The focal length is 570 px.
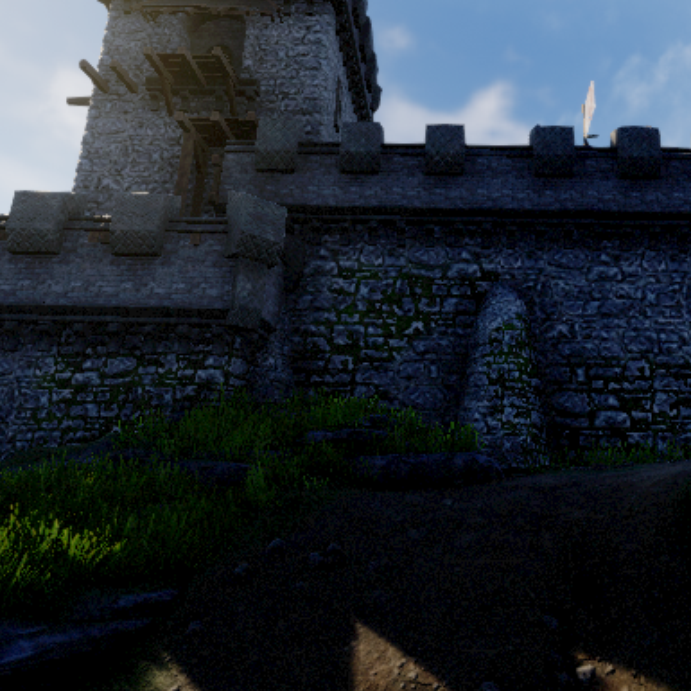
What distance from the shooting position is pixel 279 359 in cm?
1910

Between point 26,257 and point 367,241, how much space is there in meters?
10.3

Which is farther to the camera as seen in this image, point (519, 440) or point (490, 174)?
point (490, 174)

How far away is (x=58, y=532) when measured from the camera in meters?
9.78

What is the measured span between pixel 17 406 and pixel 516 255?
52.1 ft

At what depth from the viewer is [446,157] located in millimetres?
19511

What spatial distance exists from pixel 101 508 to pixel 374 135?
1489cm

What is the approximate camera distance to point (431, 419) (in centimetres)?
1867

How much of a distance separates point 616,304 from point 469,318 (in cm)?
507

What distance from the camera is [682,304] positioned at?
18012mm

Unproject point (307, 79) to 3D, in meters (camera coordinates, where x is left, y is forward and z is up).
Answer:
(1.47, 24.22, 11.26)

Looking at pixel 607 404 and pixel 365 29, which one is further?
pixel 365 29

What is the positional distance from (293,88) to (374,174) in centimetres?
691

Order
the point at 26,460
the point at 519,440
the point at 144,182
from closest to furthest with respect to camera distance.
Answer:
the point at 26,460 → the point at 519,440 → the point at 144,182

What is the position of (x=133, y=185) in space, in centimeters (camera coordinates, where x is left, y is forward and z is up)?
(828, 2435, 650)

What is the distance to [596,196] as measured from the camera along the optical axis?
18787 millimetres

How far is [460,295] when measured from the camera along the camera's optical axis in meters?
19.4

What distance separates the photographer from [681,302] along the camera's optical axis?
1803 centimetres

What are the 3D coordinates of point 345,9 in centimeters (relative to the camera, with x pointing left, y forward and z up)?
(-9, 2572, 1534)

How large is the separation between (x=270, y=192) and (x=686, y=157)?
14859 millimetres

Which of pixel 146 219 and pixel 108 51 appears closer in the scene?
pixel 146 219

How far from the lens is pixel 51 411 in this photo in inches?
700

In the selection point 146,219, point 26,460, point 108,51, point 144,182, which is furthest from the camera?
point 108,51
